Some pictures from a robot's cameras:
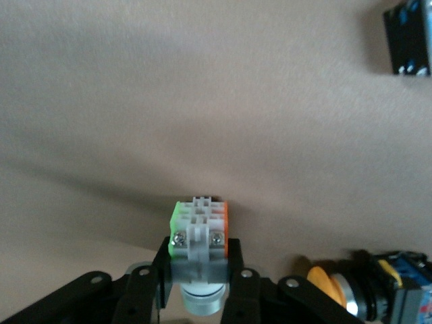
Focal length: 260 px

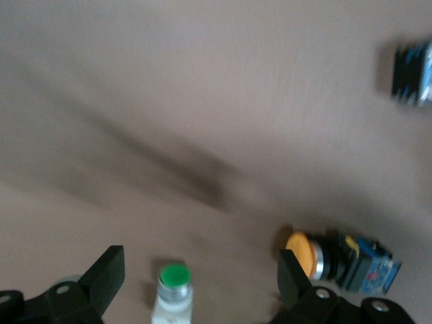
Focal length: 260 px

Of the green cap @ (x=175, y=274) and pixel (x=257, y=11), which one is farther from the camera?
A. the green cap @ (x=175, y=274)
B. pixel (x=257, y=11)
A
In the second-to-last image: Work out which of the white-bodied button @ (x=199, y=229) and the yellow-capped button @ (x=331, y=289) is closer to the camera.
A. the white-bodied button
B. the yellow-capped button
A
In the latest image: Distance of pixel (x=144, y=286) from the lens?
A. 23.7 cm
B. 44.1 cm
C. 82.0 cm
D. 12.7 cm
A
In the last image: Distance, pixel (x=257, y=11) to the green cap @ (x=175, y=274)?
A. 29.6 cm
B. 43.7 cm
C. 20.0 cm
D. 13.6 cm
C
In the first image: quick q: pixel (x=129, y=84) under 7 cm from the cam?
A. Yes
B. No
B
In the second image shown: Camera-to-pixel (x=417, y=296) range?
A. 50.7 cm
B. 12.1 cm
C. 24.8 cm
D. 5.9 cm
C
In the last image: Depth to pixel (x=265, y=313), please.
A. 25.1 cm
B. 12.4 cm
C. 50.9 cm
A
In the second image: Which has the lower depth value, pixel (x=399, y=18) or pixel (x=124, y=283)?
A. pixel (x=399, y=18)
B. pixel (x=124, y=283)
A
